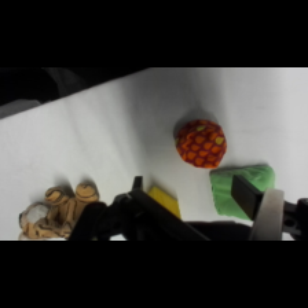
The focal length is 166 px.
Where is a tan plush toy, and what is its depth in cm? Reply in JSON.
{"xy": [58, 209], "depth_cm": 27.8}
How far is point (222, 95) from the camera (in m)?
0.25
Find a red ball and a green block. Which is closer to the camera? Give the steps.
Red ball: pixel (201, 143), depth: about 23.2 cm
Green block: pixel (222, 193), depth: about 27.7 cm
Comparison: 23.2 < 27.7
Closer to the camera: red ball
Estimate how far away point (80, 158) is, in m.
0.29
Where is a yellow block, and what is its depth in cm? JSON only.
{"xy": [165, 200], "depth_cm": 28.3}
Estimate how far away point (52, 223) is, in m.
0.24
